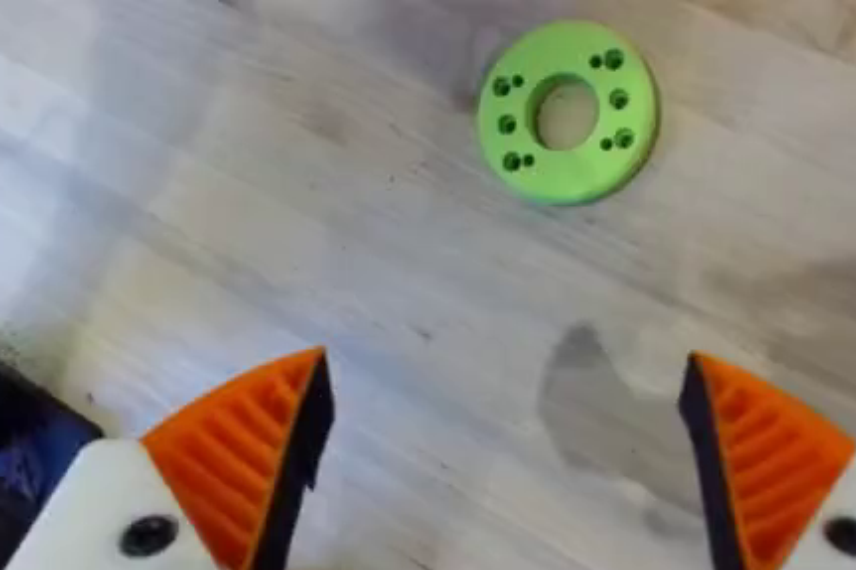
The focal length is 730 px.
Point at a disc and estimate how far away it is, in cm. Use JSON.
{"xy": [567, 114], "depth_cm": 37.6}
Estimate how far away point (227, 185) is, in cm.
45.3
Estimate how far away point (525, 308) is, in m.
0.395
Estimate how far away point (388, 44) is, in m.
0.413
